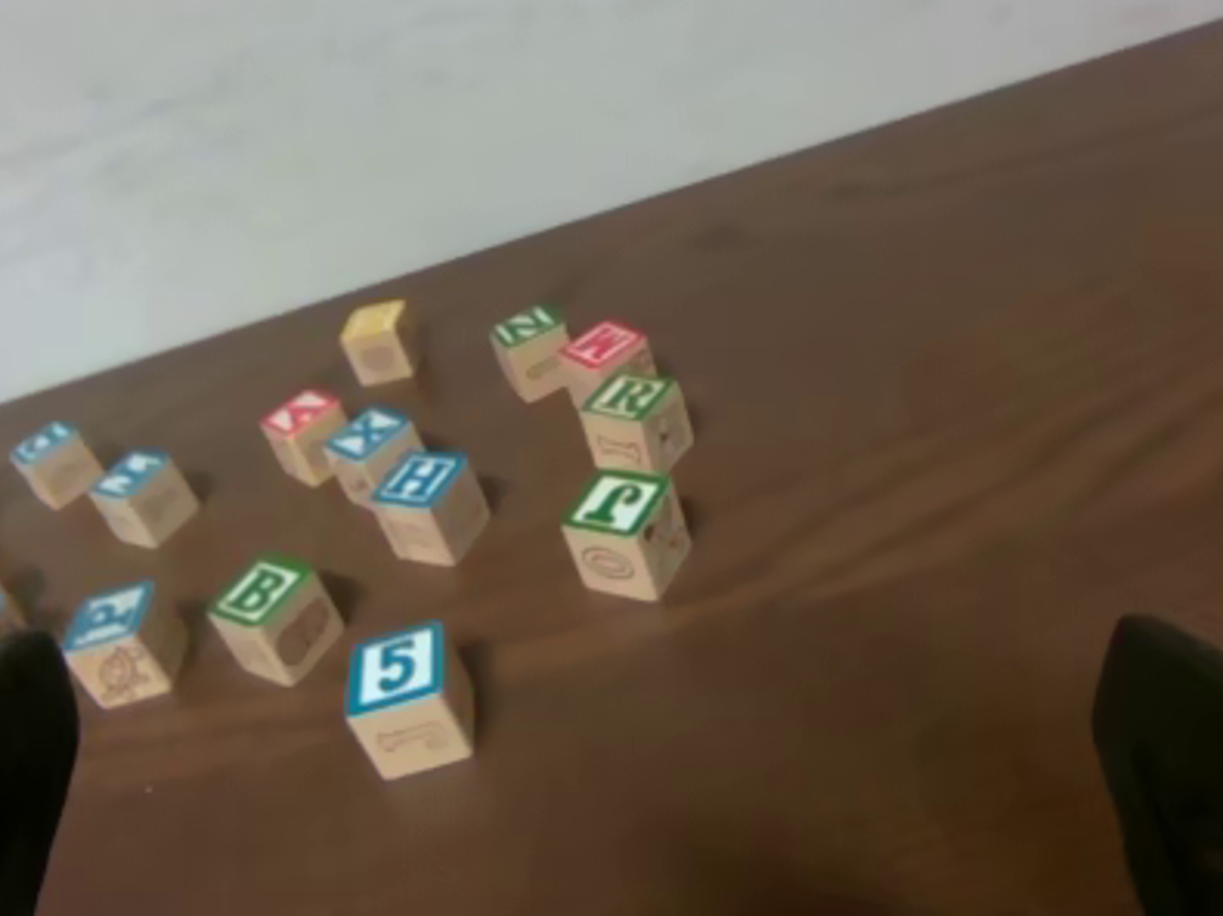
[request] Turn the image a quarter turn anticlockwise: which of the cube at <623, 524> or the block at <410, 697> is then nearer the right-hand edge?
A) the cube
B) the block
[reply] B)
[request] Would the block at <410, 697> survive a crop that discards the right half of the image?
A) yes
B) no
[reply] A)
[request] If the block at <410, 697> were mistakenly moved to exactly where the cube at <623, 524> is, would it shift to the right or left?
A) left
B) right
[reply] B)
